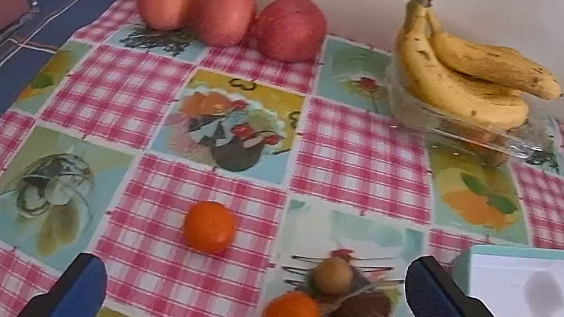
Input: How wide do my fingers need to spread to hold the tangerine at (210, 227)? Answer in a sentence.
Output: The tangerine at (210, 227) measures 0.035 metres across.
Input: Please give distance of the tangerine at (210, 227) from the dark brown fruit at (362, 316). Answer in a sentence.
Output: The estimated distance from the dark brown fruit at (362, 316) to the tangerine at (210, 227) is 0.113 metres.
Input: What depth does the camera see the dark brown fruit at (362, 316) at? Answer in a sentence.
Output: In camera coordinates, the dark brown fruit at (362, 316) has a depth of 0.199 metres.
